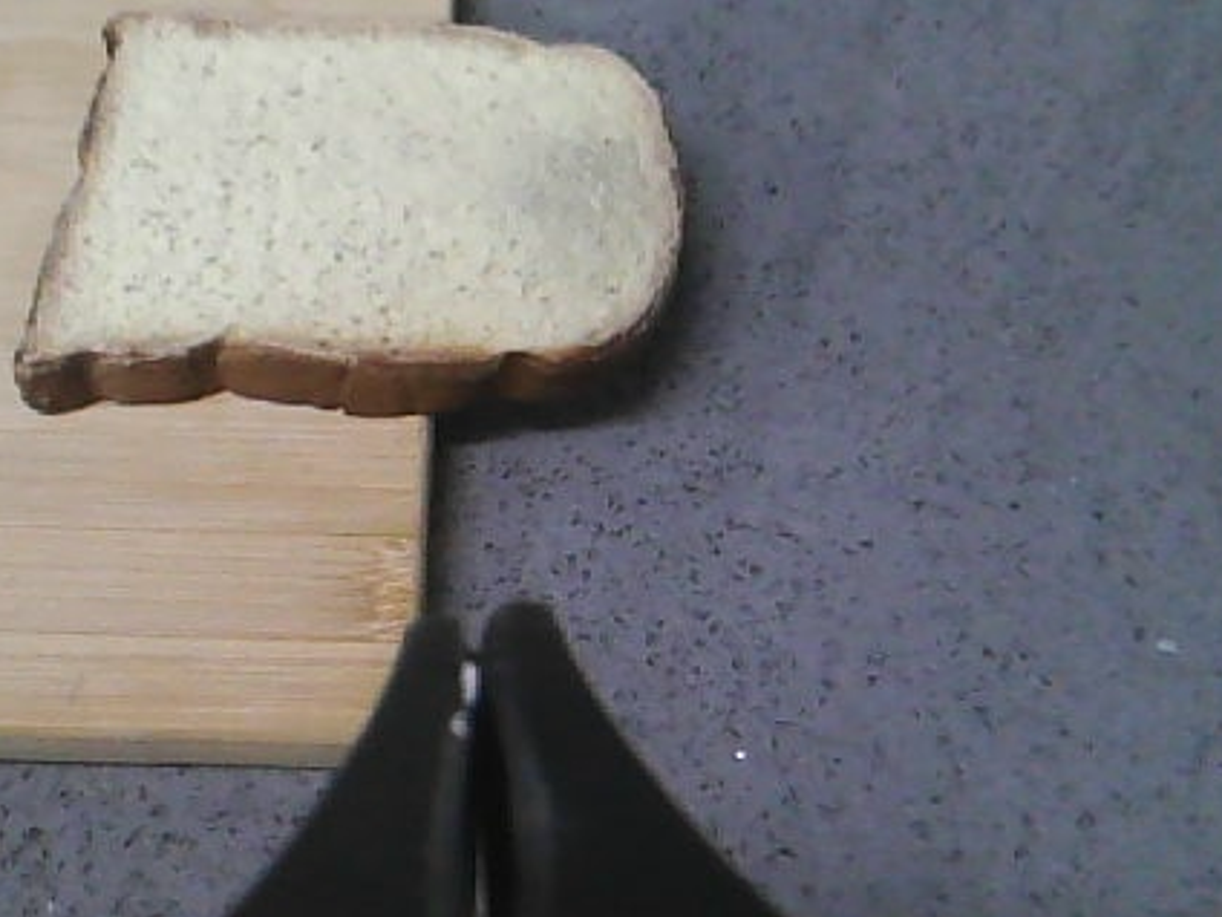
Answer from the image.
The physical width of the bread comes out to 0.136 m.
